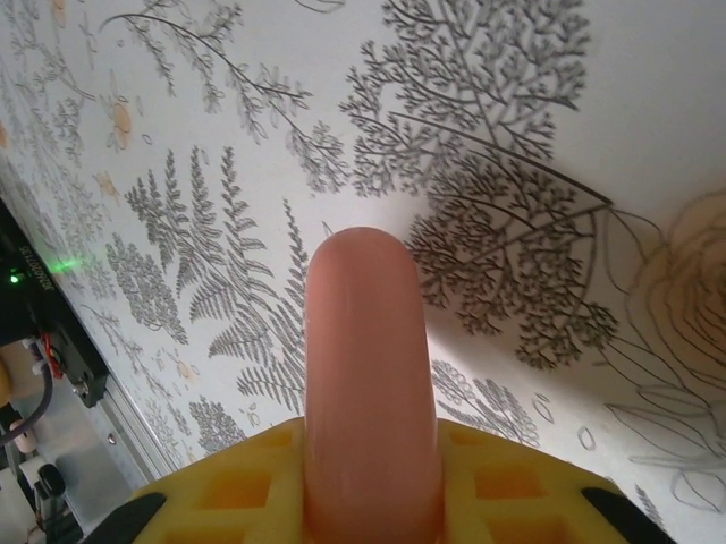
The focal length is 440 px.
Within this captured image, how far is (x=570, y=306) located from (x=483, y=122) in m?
0.041

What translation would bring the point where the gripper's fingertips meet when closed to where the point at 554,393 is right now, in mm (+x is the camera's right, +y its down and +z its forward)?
(40, -8, 5)

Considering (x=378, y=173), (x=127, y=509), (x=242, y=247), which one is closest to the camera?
(x=127, y=509)

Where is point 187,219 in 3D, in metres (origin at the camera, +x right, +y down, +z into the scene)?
(-0.070, -0.021, 0.173)

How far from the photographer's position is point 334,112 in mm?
111

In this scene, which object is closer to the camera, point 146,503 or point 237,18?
point 146,503

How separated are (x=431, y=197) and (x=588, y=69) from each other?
0.039 m

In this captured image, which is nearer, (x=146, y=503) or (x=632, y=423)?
(x=146, y=503)

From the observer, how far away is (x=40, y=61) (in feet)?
0.700

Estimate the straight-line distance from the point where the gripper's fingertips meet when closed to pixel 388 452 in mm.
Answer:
33

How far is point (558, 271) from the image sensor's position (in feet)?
0.290

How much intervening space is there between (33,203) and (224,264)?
0.219m

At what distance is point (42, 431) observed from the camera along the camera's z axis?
0.584m

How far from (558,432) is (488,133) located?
2.69 inches

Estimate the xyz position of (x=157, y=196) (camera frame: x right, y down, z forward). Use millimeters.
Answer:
(-87, -31, 183)

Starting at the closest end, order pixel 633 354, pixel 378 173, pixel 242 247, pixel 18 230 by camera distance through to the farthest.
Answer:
pixel 633 354, pixel 378 173, pixel 242 247, pixel 18 230

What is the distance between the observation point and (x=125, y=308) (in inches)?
9.86

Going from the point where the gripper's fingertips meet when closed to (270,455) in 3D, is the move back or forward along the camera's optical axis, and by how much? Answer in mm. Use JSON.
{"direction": "back", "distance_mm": 19}

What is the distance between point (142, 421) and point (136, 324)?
0.314ft

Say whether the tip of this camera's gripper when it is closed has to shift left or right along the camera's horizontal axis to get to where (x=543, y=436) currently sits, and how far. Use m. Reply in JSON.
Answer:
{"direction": "right", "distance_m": 0.040}

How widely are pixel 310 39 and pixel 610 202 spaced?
7.8 centimetres

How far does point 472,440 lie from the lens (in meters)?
0.079

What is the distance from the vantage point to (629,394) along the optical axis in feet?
0.287

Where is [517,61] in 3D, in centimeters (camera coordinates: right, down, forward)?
(2.8, -3.8, 8.0)

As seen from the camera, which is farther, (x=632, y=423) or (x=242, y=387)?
(x=242, y=387)

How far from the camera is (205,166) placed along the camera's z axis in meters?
0.153

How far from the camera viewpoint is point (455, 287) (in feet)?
0.344
